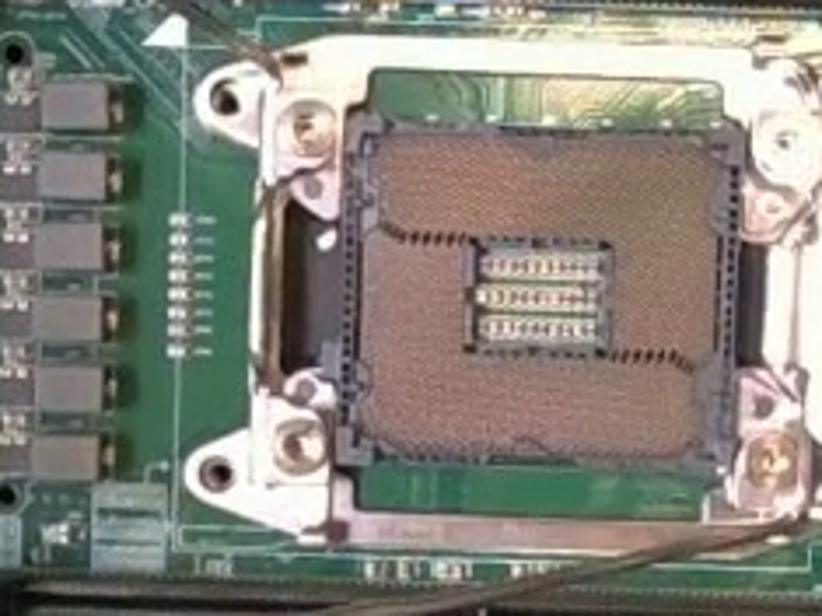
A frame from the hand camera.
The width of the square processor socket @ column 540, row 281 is 5.8 cm.
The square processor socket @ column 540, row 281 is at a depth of 20.7 cm.
